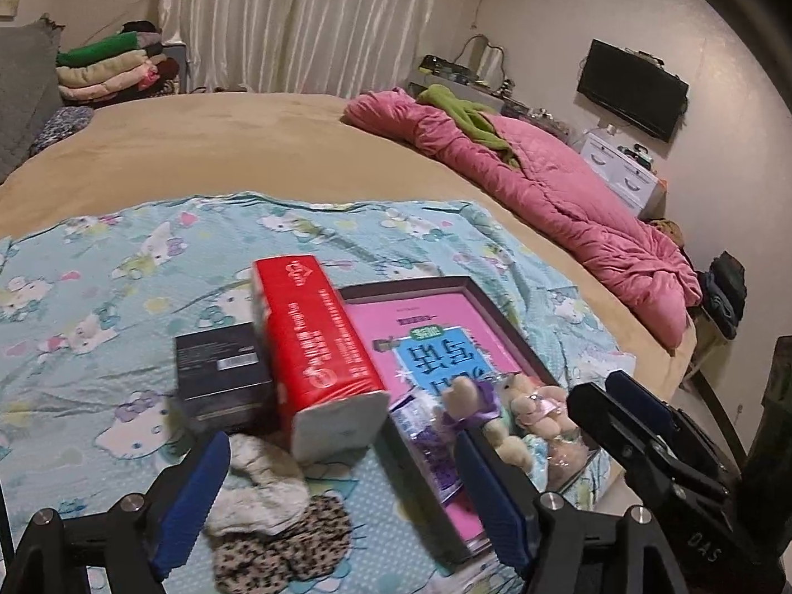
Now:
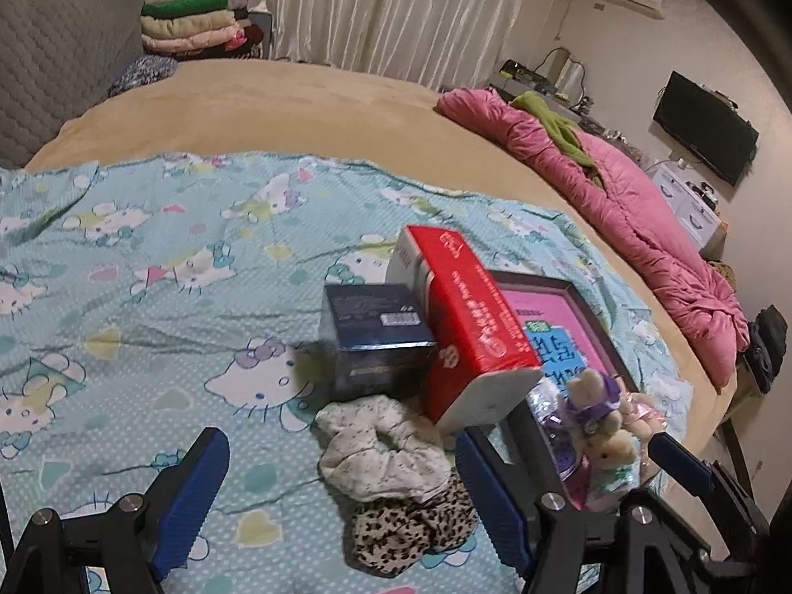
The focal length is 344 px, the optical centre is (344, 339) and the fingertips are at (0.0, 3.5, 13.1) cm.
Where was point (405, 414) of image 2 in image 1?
[262, 450]
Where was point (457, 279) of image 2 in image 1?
[294, 310]
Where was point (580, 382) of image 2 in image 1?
[453, 393]
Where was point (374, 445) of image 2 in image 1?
[226, 483]
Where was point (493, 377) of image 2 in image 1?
[318, 410]
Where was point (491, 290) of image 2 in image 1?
[333, 314]
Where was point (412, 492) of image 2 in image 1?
[253, 526]
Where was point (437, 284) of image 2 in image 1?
[273, 320]
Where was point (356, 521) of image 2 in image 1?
[216, 553]
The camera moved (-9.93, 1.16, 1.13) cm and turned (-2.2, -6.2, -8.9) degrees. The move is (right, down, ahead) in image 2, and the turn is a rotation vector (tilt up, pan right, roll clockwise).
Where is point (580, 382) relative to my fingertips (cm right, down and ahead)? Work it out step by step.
Match in image 1: (453, 393)
Lens distortion: too large to triangulate
Depth: about 24.9 cm
Right of the camera: about 20.8 cm
Down from the camera: about 3.8 cm
Offset = (right, down, depth) - fingertips = (20.8, 3.8, 24.9) - (0.0, 3.5, 13.1) = (20.8, 0.3, 11.8) cm
Is that point where the fingertips would close? no
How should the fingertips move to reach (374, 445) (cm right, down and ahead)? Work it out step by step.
Match in image 1: (226, 483)
Lens distortion: too large to triangulate
Depth: about 23.1 cm
Right of the camera: about 2.1 cm
Down from the camera: about 7.4 cm
Offset = (right, down, depth) - fingertips = (2.1, 7.4, 23.1) - (0.0, 3.5, 13.1) = (2.1, 3.9, 10.0) cm
Is that point where the fingertips would close? no
